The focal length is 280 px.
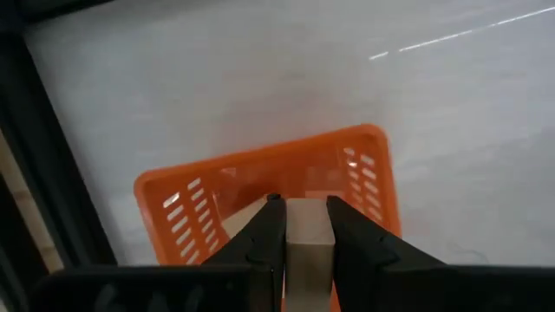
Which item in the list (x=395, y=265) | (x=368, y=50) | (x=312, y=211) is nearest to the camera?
(x=395, y=265)

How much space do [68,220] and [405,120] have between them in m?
0.224

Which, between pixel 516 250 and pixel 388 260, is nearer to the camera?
pixel 388 260

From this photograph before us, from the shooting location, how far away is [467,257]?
0.187 m

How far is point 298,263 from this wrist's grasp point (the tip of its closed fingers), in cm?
3.4

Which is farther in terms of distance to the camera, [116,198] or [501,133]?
[116,198]

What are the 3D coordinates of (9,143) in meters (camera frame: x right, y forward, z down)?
(-0.164, 0.169, -0.009)

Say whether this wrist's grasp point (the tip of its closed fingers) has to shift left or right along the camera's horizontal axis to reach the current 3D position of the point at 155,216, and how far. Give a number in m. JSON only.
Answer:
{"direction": "left", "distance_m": 0.067}

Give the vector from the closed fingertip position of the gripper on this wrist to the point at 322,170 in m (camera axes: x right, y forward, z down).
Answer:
(0.015, 0.059, -0.012)

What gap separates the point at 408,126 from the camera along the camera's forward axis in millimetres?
169

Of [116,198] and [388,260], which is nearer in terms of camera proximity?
[388,260]

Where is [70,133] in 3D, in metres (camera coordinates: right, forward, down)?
(-0.136, 0.181, -0.017)

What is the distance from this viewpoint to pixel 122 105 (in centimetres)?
17.5

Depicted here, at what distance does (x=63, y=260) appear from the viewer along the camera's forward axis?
0.186 m

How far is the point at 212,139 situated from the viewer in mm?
177

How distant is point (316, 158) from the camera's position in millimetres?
168

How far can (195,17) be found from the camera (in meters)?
0.161

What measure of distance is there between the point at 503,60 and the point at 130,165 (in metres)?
0.236

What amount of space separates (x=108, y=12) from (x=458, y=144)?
223 mm

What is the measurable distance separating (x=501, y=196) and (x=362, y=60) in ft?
0.406

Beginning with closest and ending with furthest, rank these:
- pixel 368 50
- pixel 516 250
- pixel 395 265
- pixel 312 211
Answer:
pixel 395 265 → pixel 312 211 → pixel 368 50 → pixel 516 250

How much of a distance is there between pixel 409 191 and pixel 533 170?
2.98 inches

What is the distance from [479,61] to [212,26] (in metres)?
0.155

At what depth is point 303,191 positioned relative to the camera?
174mm

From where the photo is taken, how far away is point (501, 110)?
0.165 m

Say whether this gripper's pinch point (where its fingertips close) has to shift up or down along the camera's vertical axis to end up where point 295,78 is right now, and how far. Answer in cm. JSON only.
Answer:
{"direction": "up", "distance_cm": 6.6}

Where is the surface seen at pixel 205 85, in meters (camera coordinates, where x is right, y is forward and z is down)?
(-0.045, 0.170, -0.044)
